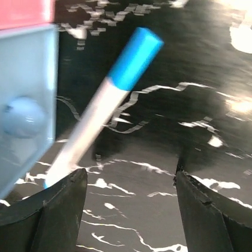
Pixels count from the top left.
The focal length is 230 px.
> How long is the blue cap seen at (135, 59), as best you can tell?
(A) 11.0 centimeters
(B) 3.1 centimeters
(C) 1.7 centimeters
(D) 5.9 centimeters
B
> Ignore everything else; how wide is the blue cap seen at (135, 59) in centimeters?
1.5 centimeters
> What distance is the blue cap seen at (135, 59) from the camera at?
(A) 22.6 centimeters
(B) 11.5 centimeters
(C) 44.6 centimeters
B
